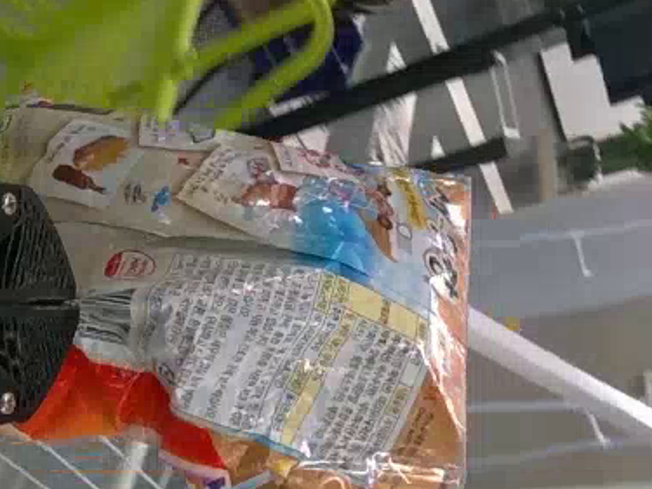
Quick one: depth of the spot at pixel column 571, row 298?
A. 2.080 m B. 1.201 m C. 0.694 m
A
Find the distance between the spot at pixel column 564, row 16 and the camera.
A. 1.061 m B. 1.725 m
B
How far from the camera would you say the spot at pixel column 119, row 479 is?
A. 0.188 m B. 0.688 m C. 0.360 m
C
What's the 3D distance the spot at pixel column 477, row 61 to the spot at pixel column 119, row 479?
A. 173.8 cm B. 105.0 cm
A
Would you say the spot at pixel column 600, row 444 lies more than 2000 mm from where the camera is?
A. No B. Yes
A
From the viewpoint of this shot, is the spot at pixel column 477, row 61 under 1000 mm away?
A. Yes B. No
B
